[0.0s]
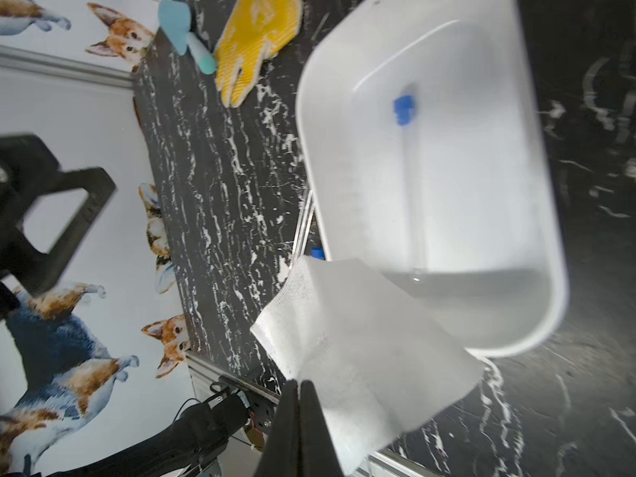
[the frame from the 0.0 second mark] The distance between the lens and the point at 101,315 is 62 cm.
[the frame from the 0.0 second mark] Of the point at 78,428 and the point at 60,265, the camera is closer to the point at 60,265.
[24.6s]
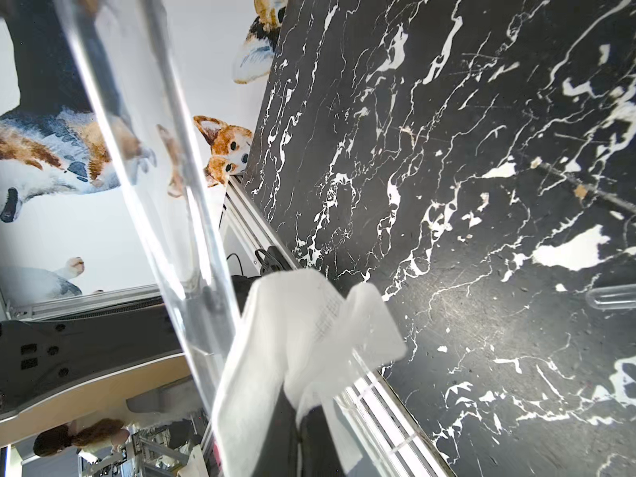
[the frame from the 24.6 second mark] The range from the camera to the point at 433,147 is 27 cm.
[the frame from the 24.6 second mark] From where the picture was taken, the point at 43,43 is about 31 cm away.
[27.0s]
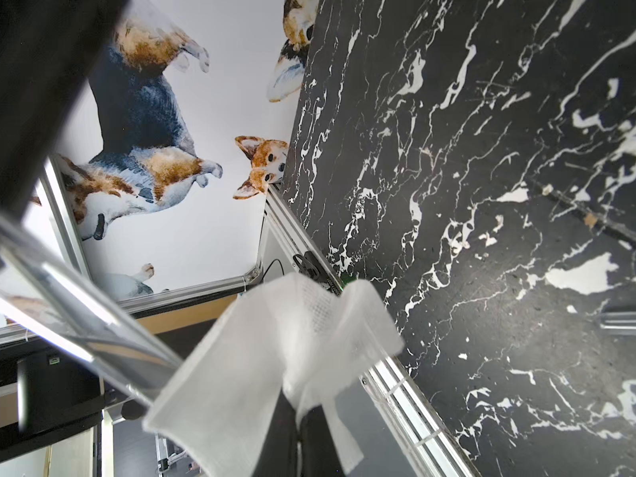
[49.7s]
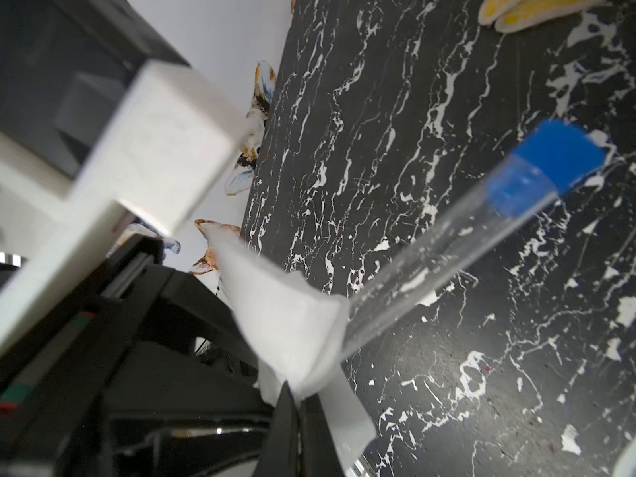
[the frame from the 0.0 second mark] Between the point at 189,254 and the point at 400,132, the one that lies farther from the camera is the point at 189,254.
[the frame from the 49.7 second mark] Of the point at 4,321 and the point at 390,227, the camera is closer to the point at 4,321.
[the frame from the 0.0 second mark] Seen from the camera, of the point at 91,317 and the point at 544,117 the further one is the point at 91,317.
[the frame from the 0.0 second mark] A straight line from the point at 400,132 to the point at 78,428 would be 86 cm long.
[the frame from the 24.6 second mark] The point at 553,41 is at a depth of 21 cm.
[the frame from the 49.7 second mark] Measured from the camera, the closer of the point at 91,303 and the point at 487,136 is the point at 91,303.
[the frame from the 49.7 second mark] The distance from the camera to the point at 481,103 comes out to 28 cm.
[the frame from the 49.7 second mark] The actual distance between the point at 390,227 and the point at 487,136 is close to 13 cm.
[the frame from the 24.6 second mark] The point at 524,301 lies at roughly 23 cm from the camera.
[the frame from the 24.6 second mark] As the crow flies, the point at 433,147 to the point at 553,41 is 10 cm.
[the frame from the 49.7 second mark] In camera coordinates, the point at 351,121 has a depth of 40 cm.
